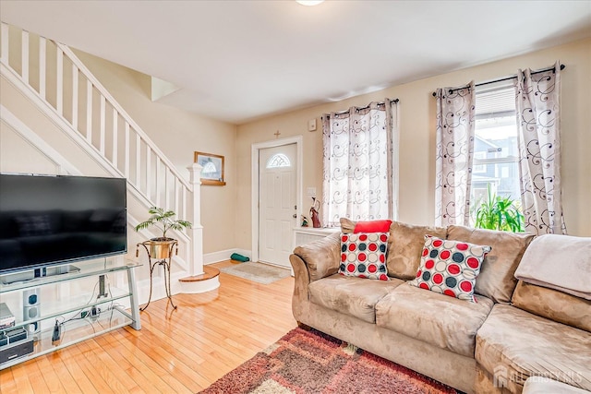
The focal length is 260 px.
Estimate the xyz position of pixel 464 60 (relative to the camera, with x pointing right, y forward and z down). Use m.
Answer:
(1.67, 2.58, -1.35)

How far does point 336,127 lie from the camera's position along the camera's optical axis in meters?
3.58

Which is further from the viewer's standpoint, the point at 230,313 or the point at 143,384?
the point at 230,313

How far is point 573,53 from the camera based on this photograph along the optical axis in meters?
2.24

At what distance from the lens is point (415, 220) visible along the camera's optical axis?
3002mm

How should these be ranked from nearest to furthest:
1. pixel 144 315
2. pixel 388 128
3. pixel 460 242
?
pixel 460 242 < pixel 144 315 < pixel 388 128

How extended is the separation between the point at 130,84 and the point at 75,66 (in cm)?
111

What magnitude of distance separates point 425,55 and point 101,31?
9.44 feet

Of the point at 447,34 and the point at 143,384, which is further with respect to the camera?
the point at 447,34

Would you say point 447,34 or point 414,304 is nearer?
point 414,304

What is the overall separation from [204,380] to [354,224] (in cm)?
182

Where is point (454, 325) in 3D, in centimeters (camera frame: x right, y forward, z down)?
(93, 153, 75)

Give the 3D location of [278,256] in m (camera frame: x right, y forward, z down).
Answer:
(-0.29, 4.39, 0.99)

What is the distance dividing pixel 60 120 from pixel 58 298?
157 cm

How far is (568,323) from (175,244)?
3.13 metres

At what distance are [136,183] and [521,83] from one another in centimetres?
424

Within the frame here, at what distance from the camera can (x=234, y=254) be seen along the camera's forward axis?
15.6 feet

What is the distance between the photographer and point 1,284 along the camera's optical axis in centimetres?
181

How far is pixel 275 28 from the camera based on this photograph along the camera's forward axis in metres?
2.10

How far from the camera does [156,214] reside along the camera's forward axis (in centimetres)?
299

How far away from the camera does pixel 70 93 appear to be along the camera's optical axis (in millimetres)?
3016

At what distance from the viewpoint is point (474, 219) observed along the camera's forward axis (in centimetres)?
269

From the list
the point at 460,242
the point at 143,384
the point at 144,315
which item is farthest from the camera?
the point at 144,315
